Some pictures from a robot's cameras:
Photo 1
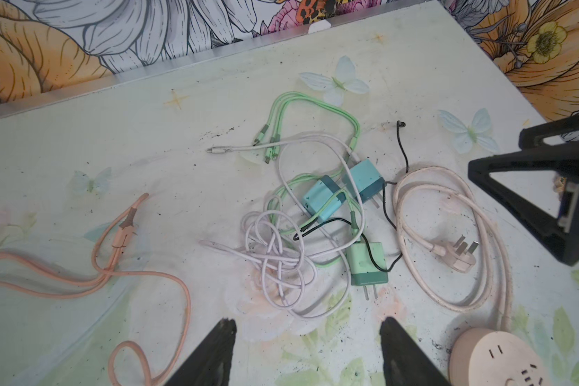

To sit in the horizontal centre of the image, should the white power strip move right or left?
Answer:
left
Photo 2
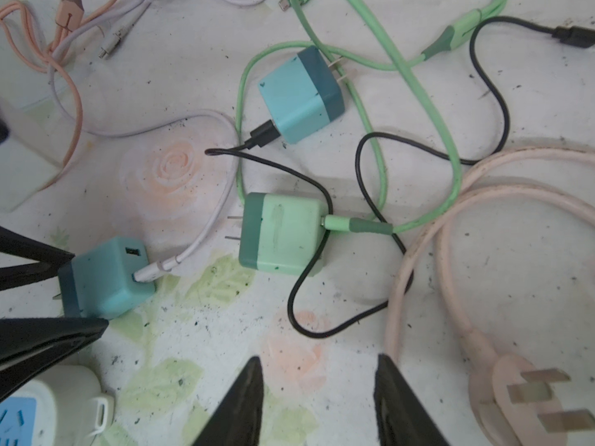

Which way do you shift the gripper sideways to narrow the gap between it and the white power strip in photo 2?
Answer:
left
